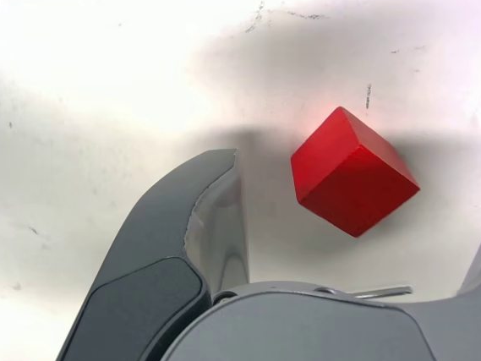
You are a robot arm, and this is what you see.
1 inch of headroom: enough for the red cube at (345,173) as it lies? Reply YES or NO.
NO

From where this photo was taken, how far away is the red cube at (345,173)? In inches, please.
Approximately 5.2 inches

